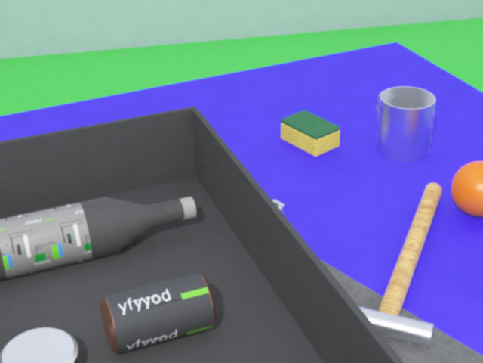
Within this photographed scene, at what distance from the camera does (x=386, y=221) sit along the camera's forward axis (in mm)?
1153

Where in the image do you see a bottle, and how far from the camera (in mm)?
[80,232], 1029 mm

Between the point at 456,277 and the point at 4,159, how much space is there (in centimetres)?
63.6

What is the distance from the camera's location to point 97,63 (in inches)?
147.96

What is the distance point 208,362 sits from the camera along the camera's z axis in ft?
2.97

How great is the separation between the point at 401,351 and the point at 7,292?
19.43 inches

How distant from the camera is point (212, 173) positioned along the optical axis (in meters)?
1.17

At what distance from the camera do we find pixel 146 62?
375.8cm

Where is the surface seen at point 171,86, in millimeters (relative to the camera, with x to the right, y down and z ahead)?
(-136, -185, 1570)

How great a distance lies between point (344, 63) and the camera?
1659 millimetres

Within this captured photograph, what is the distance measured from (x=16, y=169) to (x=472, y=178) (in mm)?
641

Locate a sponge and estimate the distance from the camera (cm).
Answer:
(310, 132), 131.2 cm

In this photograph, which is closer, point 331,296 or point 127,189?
point 331,296

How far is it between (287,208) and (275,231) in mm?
225

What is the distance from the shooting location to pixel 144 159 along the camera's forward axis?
1212 mm

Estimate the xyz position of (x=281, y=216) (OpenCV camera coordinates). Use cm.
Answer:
(4.8, 4.1, 94.7)

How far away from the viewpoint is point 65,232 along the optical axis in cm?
102.3

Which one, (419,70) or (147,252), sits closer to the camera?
(147,252)

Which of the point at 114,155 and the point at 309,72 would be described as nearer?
the point at 114,155
